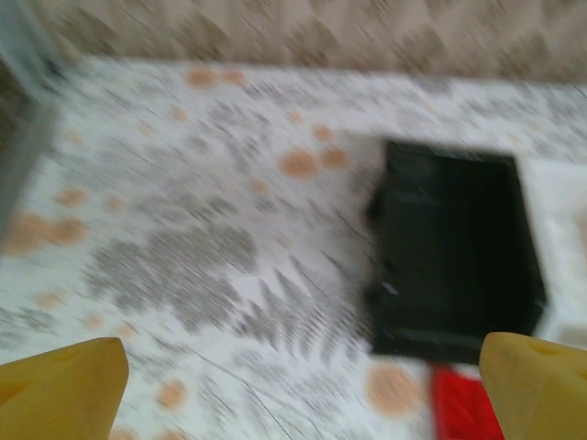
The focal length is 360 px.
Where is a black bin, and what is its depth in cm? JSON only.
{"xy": [455, 257], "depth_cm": 34.7}
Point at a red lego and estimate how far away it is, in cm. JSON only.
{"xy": [462, 402], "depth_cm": 27.0}
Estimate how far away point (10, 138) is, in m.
0.441
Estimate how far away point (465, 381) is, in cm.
27.7
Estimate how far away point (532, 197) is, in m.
0.296
